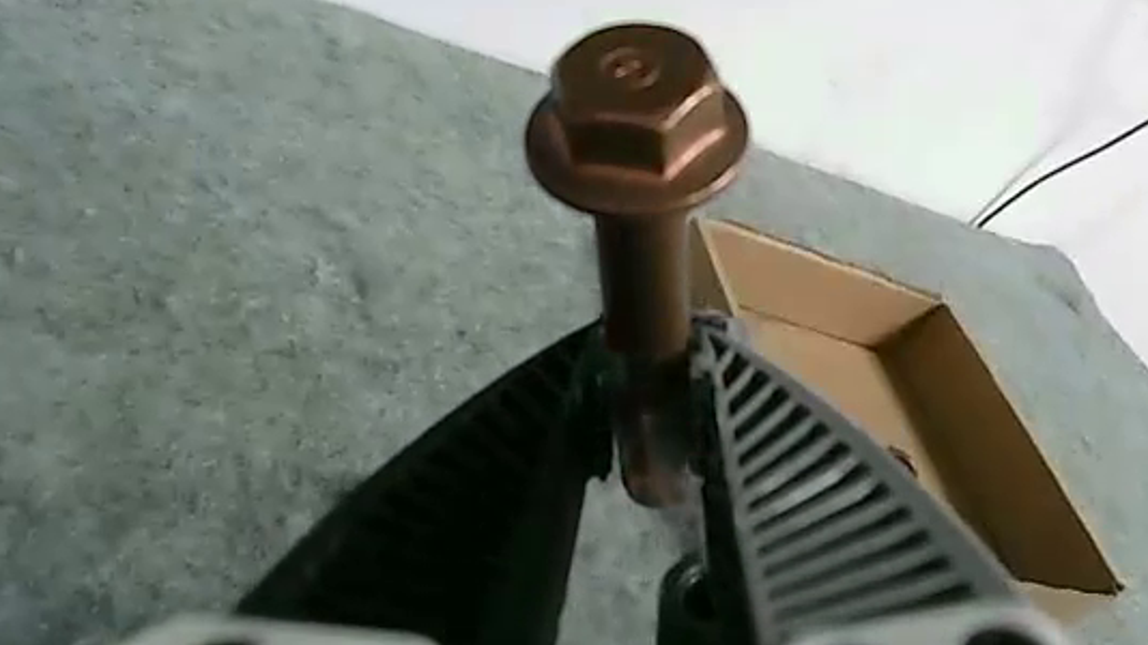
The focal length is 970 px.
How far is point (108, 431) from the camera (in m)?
0.234
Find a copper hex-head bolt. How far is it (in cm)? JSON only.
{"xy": [639, 130], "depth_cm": 9.4}
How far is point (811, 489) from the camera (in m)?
0.098
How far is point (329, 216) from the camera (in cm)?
33.8
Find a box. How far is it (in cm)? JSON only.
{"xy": [878, 345], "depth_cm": 47.6}
